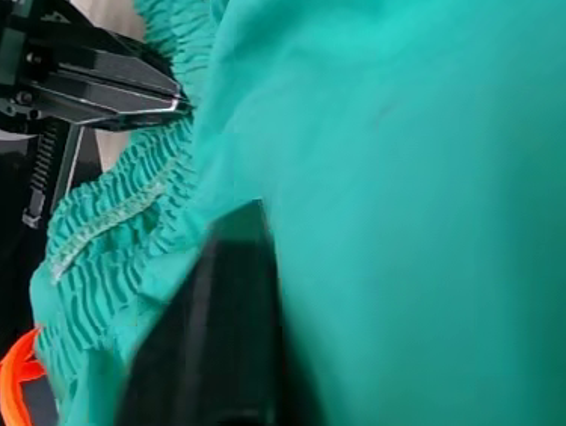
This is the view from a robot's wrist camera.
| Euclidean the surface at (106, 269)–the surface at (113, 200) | 1.1 inches |
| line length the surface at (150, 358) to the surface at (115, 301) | 3.1 inches |
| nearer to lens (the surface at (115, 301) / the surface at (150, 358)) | The surface at (150, 358) |
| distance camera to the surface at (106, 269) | 6.0 inches |
